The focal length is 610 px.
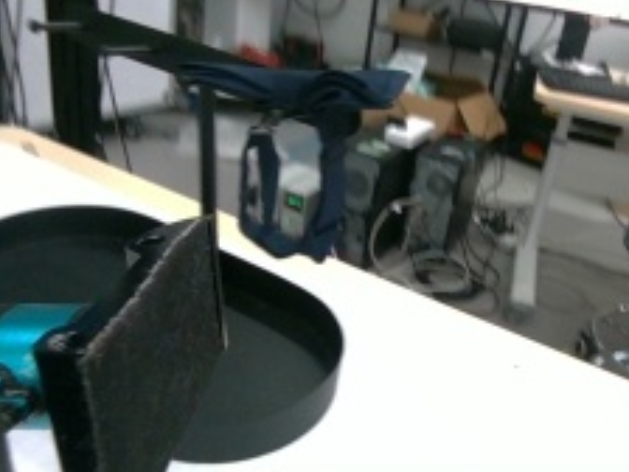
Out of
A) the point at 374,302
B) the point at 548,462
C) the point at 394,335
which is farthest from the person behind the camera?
the point at 374,302

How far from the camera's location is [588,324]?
5.019ft

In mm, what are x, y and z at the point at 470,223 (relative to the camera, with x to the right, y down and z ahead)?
(550, -45, 2096)

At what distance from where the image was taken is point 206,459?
1.117 ft

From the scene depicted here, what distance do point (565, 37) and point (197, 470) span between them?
5.629 feet

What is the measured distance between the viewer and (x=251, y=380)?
401mm

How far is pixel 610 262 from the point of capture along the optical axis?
205.6 centimetres

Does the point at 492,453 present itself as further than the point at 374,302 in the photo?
No

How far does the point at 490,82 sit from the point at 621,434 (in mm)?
2799

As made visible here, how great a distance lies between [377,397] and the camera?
401 millimetres

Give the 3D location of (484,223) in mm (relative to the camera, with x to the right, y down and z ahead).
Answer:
(607, -45, 2117)

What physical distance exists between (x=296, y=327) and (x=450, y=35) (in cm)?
288.8

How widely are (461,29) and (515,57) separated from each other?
311mm

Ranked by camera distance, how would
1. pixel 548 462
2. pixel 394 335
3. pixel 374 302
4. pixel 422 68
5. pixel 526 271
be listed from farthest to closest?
pixel 422 68, pixel 526 271, pixel 374 302, pixel 394 335, pixel 548 462

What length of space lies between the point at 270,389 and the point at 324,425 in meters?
0.043

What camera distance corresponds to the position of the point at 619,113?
1282 millimetres

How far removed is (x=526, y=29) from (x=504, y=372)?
3055 mm

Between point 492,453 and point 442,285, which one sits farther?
point 442,285

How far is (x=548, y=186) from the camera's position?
1.804 meters

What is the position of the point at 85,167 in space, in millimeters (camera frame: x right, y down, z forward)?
(-255, -78, 724)

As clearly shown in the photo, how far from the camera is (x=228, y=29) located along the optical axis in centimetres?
314.8

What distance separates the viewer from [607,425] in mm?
392
